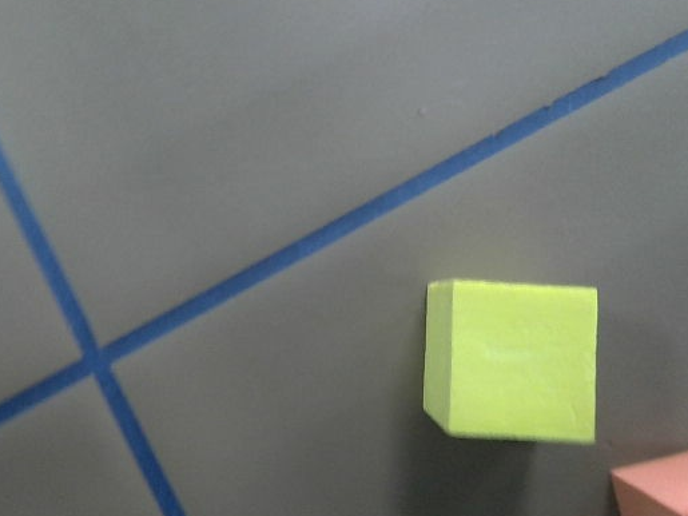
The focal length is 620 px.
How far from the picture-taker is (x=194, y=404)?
30.9 centimetres

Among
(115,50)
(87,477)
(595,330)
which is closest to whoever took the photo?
(595,330)

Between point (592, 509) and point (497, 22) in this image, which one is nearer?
point (592, 509)

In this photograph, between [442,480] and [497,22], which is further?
[497,22]

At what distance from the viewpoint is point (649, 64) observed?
0.338 m

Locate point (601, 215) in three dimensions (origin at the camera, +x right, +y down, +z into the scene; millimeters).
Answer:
(133, -22, 329)

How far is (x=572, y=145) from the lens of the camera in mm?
332

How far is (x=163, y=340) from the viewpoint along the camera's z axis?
311 mm

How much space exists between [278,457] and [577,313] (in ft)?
0.517

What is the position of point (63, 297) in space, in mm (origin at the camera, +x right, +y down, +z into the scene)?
(-143, 20, 311)

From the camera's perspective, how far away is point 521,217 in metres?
0.327

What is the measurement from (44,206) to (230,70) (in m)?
0.120

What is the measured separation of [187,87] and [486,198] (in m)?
0.167

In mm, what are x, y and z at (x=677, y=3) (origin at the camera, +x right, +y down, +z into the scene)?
(179, -137, 343)

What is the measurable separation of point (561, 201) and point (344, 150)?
0.116m

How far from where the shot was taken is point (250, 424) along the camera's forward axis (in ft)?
1.017

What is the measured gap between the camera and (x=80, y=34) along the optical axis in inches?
12.75

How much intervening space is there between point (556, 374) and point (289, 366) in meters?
0.127

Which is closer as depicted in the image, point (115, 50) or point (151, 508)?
point (151, 508)

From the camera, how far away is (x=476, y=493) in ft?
1.026

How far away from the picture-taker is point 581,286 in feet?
1.067

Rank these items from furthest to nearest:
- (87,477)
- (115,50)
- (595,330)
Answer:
1. (115,50)
2. (87,477)
3. (595,330)

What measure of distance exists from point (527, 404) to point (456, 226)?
0.103m
